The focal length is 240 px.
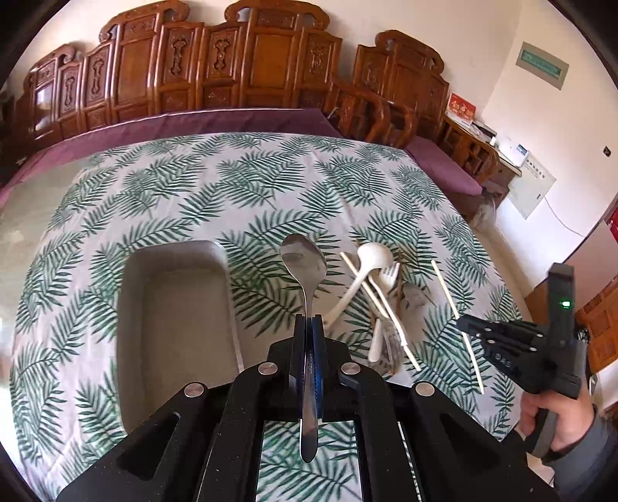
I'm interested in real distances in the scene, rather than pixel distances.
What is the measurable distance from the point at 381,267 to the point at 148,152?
1.833 feet

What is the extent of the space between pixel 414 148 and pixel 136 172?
1.142m

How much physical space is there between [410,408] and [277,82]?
129.3cm

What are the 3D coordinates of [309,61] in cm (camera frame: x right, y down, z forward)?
(0.2, -101.8, 87.8)

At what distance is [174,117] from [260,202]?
2.897 feet

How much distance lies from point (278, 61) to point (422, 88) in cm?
89.3

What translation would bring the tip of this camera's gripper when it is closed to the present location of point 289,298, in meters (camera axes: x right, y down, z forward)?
(-0.024, 0.008, 0.158)

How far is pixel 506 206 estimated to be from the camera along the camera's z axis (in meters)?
1.342

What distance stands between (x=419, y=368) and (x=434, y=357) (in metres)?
0.036

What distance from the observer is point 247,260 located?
308mm

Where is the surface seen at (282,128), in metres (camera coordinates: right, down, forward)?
(-0.104, -0.538, 0.842)

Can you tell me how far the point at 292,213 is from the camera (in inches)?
14.99

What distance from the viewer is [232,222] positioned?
343mm

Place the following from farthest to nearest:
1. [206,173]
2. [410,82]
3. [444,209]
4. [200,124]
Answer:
[410,82]
[200,124]
[444,209]
[206,173]

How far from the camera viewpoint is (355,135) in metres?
0.853

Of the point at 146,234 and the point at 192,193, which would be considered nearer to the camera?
the point at 146,234

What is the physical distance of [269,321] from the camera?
265 millimetres

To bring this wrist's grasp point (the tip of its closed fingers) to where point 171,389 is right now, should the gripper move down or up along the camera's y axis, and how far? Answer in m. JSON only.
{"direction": "down", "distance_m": 0.094}

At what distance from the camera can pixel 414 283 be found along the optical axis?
34.8 cm

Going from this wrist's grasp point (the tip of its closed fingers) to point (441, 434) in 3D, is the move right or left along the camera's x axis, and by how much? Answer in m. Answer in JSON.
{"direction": "right", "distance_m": 0.037}

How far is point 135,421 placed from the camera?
0.133 meters

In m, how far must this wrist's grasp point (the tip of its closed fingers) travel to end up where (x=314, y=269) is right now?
0.037

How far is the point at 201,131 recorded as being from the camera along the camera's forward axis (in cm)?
73.7

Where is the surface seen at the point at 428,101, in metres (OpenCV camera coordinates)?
(0.774, -1.042, 1.125)

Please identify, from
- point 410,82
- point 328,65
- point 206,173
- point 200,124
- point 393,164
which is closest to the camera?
point 206,173

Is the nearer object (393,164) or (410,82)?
(393,164)
